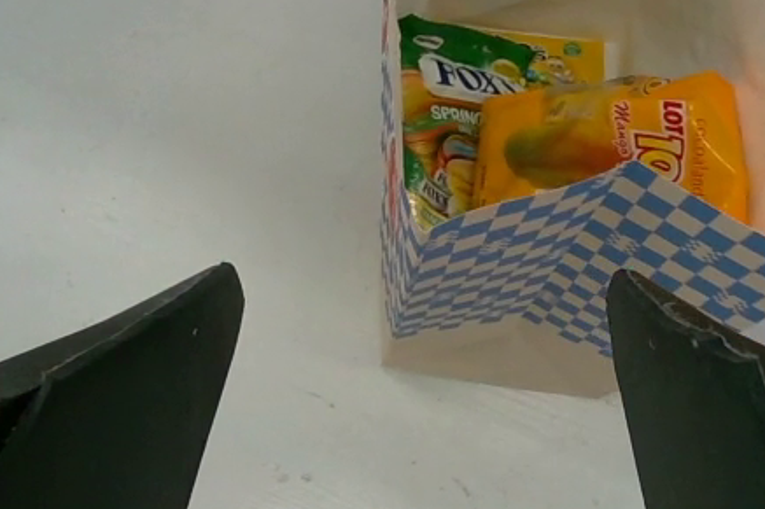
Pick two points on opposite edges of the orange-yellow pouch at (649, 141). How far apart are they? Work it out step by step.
True span: about 15.2 cm
Edge pixels: (480, 131), (745, 148)
Span in the image = sqrt((745 - 480)^2 + (148 - 131)^2) = 266 px
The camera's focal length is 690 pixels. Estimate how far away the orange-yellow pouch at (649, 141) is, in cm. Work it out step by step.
Distance from the camera = focal length * true span / span in the image = 690 * 15.2 / 266 = 39.4 cm
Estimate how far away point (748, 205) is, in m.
0.375
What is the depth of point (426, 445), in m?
0.459
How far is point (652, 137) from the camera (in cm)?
38.1
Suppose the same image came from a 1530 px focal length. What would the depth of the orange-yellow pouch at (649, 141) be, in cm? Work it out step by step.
Distance from the camera = focal length * true span / span in the image = 1530 * 15.2 / 266 = 87.4 cm
